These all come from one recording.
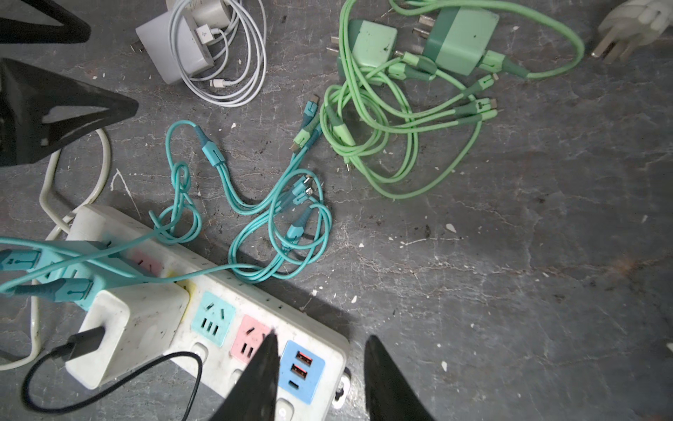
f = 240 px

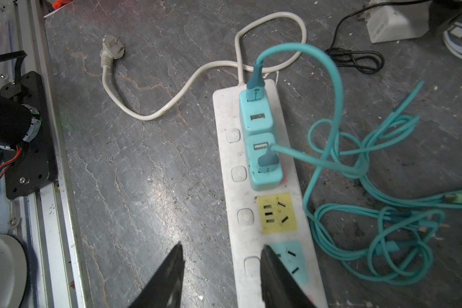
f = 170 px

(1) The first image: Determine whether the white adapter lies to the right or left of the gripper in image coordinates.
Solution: Left
